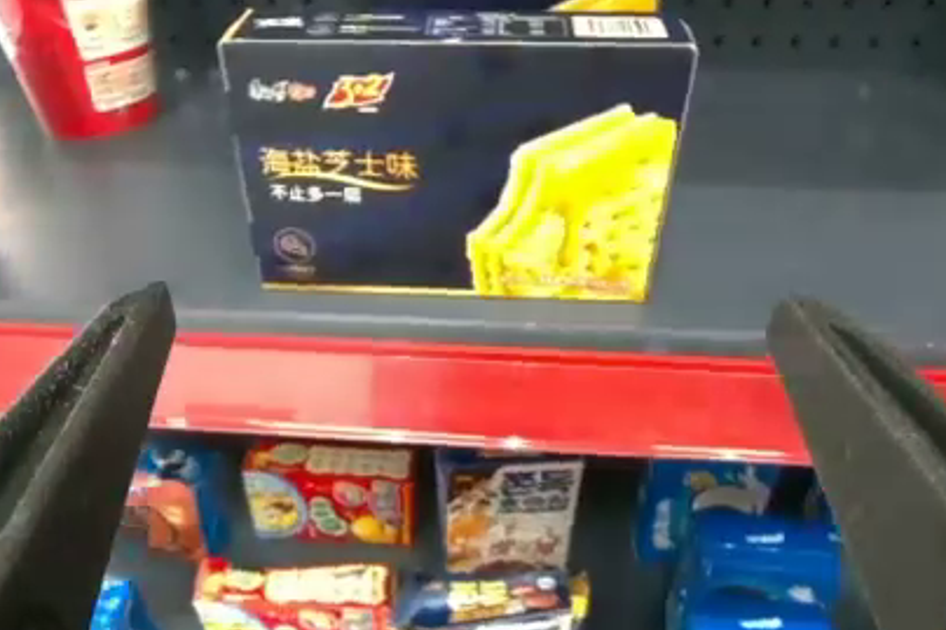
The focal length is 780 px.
[request] Estimate the blue cracker box at 460,137's real width, not how big it looks in the image.
A) 35 centimeters
B) 10 centimeters
C) 16 centimeters
D) 24 centimeters
[reply] B
[request] How big is the blue cracker box at 460,137 along its longest side?
A) 16 centimeters
B) 8 centimeters
[reply] A
